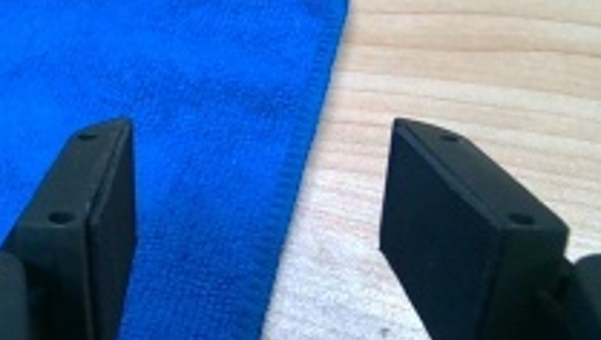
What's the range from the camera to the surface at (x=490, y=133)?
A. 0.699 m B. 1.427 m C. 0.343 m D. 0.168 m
D. 0.168 m

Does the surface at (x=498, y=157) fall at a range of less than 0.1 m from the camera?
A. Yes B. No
B. No

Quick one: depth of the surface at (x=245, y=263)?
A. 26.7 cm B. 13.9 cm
B. 13.9 cm

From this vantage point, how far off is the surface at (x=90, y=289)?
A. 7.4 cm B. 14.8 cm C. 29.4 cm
A. 7.4 cm

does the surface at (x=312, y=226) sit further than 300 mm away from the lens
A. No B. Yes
A. No

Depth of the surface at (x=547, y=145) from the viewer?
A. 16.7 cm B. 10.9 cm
A. 16.7 cm

